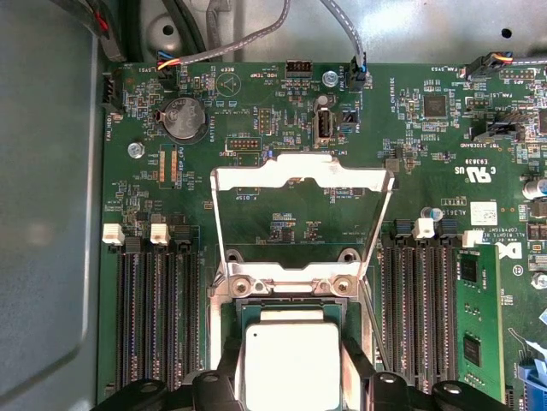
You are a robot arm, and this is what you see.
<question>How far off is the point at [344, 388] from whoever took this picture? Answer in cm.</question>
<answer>About 14.4 centimetres</answer>
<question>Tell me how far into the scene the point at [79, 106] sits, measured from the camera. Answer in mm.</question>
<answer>About 148 millimetres</answer>
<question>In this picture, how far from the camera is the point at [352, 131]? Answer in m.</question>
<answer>About 0.165 metres</answer>
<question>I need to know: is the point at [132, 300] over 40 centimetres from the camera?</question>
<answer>No</answer>
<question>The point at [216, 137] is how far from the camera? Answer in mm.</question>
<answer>About 164 millimetres</answer>
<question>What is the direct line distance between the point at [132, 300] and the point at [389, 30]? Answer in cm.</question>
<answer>About 19.3 centimetres</answer>
